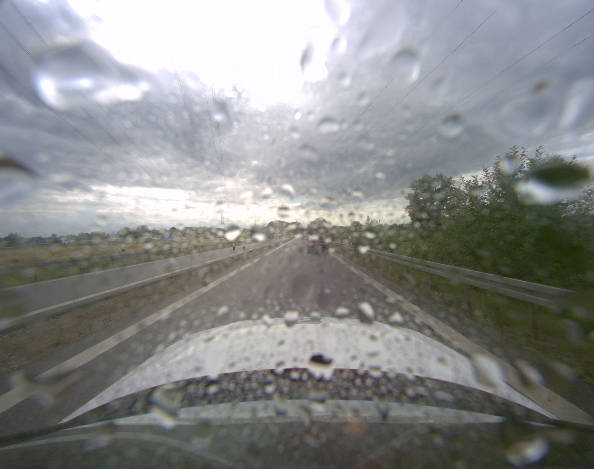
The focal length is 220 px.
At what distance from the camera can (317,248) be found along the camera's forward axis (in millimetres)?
16874

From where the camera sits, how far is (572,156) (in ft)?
18.3

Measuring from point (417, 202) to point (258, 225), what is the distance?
75891mm

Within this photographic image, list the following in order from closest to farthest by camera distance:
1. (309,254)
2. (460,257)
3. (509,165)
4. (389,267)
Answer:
(509,165), (460,257), (389,267), (309,254)

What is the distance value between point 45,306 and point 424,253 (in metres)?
12.7

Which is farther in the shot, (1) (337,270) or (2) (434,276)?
(1) (337,270)

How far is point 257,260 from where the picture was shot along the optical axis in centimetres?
1324

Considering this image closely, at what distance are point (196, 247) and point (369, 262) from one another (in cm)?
2087

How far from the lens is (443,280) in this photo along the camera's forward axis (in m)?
6.49

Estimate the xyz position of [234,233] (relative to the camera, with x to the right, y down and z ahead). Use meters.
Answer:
(-4.54, 0.02, 15.15)

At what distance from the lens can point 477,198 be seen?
7741 millimetres

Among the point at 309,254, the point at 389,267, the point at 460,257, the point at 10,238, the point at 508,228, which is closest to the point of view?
the point at 508,228

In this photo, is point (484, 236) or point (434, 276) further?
point (434, 276)

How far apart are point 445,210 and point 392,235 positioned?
326 inches

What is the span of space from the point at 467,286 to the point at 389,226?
1298 cm

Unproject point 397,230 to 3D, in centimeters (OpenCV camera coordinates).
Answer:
(683, -19, 1571)

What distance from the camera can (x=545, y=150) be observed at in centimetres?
566

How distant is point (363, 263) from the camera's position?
453 inches

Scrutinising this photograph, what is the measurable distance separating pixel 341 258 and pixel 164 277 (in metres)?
9.46

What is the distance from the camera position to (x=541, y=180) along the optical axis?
5.32 m

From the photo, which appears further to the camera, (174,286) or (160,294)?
(174,286)

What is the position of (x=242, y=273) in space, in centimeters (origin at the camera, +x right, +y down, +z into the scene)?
(-237, 161, 896)

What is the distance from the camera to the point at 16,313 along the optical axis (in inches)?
190
